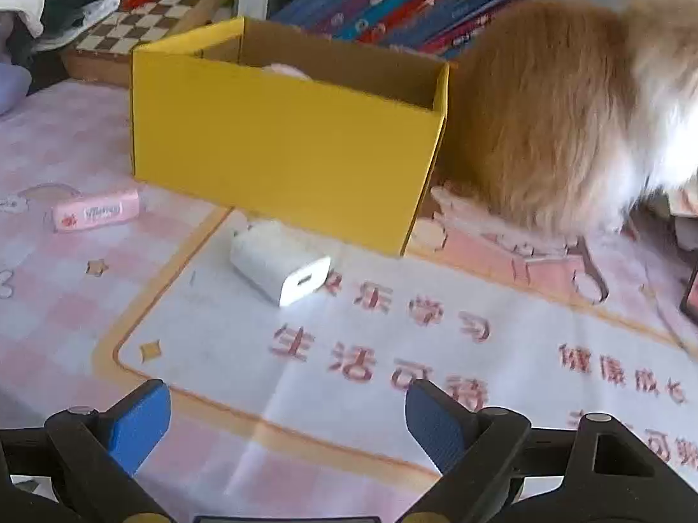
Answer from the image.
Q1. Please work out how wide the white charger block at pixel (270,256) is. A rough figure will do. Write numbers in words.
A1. four centimetres

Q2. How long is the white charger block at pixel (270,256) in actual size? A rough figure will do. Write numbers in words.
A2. six centimetres

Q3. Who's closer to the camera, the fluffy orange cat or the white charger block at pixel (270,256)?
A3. the white charger block

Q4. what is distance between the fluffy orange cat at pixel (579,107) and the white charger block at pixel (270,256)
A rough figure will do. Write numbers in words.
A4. thirty-two centimetres

